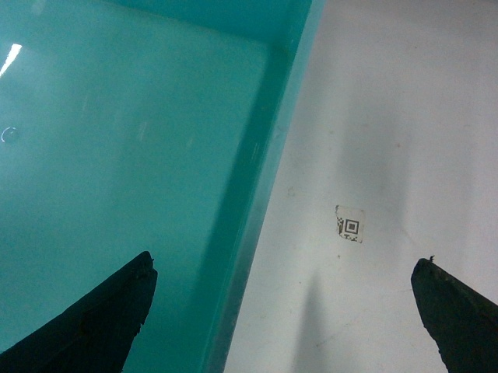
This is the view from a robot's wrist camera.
gripper has to go right for the small square code tag at (349, 224)?
Yes.
What advance is still needed to bring the fingertips level with the small square code tag at (349, 224)? In millimeters, please. Answer in a sentence.
Along the tool axis, the small square code tag at (349, 224) sits beyond the tool tip by 71 millimeters.
